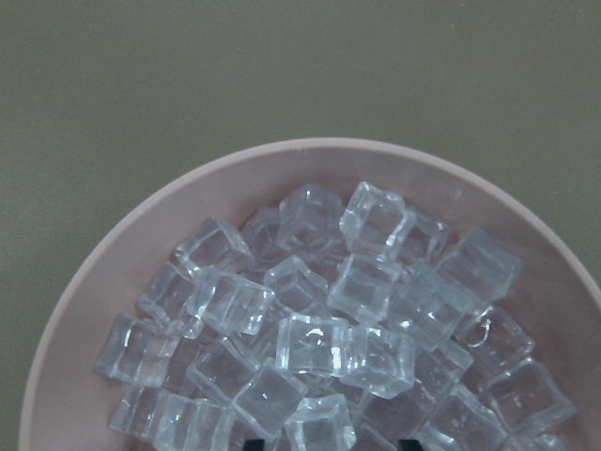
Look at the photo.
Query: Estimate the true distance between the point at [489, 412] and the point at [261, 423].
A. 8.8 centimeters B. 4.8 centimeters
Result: A.
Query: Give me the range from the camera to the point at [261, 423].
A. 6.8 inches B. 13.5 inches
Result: A.
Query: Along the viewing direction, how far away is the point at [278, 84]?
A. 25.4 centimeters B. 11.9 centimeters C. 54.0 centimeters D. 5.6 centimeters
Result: A.
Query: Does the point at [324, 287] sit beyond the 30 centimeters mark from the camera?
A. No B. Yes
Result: A.
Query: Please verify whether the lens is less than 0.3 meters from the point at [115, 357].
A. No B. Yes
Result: B.
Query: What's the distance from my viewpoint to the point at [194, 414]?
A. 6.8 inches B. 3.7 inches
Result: A.
